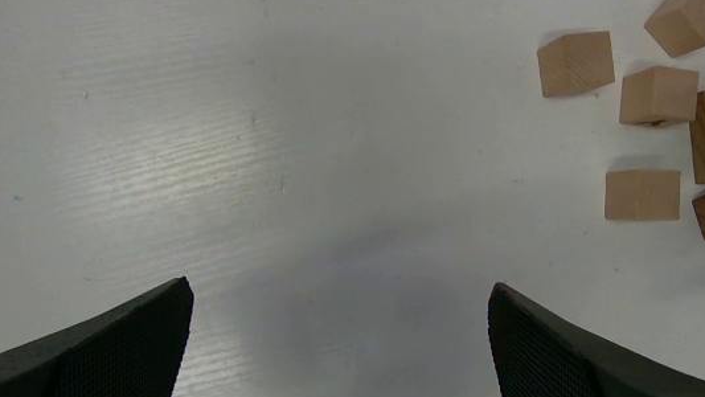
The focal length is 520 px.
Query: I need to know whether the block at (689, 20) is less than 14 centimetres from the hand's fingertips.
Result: No
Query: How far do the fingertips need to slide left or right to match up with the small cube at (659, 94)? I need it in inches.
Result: Estimate: 7.2 inches right.
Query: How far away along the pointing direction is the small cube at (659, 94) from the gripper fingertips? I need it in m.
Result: 0.176 metres ahead.
